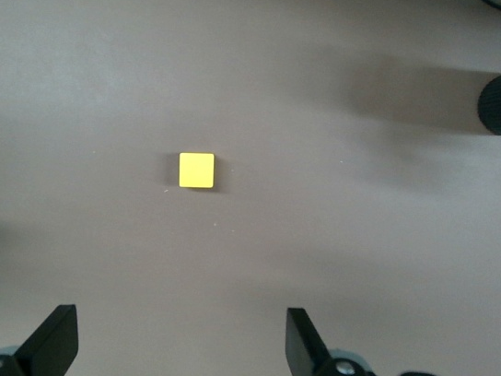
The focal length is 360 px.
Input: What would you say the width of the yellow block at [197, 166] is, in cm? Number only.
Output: 4.8
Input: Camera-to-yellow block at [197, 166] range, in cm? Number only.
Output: 51.7
